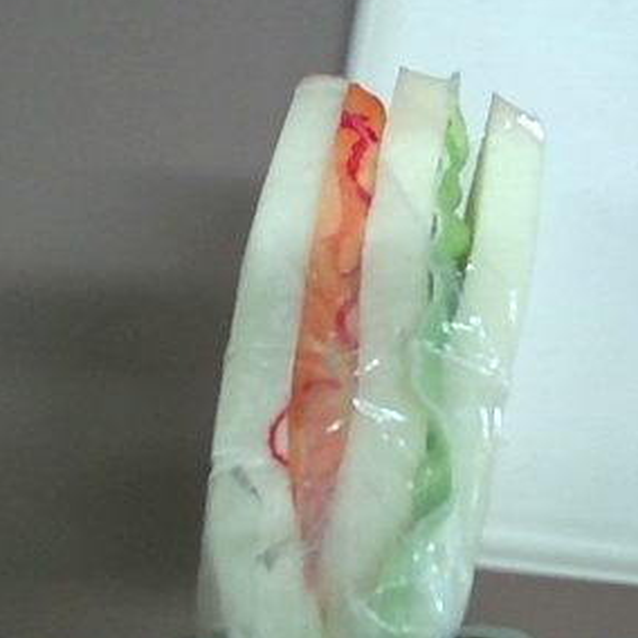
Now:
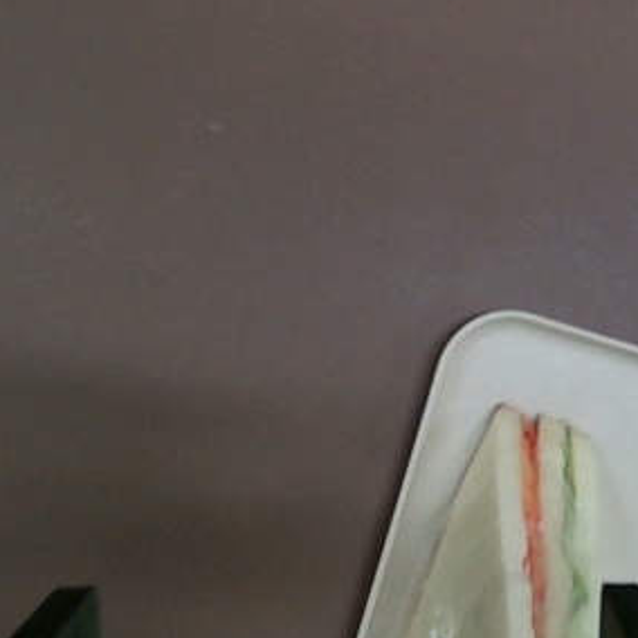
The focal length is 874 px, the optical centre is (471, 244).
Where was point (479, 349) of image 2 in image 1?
out of view
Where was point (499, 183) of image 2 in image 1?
out of view
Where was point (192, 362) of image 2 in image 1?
out of view
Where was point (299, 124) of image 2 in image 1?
out of view
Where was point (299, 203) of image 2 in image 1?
out of view
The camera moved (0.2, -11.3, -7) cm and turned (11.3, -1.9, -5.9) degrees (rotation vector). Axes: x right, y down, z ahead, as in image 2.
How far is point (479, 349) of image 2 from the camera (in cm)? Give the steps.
Same point in image 1: out of view, so can't triangulate
Estimated depth: about 40.4 cm
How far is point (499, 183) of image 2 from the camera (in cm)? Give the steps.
Same point in image 1: out of view, so can't triangulate
Estimated depth: about 41.5 cm
